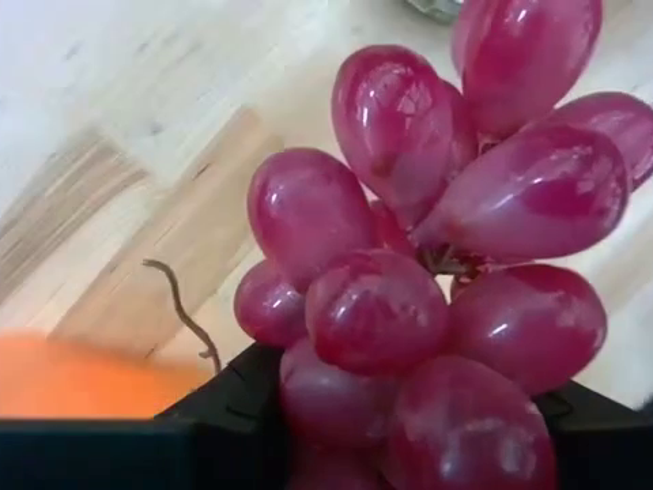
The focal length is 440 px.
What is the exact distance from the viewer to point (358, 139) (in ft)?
0.242

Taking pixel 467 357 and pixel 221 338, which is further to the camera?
pixel 221 338

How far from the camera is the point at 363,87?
7.3 centimetres

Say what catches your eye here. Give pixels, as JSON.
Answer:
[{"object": "red grapes", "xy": [438, 271]}]

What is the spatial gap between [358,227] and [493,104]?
0.101ft

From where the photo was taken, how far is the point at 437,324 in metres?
0.067

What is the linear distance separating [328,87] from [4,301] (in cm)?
16.9

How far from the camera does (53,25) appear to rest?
0.540ft

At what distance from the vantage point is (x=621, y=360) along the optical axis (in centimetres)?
23.9

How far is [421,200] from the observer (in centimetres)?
7.5

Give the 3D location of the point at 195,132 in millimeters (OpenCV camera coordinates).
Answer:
(-54, -46, 181)

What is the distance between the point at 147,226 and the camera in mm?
191

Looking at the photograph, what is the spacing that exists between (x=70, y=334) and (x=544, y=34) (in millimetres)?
215

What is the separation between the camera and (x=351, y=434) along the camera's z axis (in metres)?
0.069

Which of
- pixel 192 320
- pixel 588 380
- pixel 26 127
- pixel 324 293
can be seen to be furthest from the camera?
pixel 588 380

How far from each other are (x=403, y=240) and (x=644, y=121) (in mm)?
44

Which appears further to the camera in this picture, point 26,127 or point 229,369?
point 26,127

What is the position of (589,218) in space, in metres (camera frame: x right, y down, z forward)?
(0.039, -0.004, 0.064)
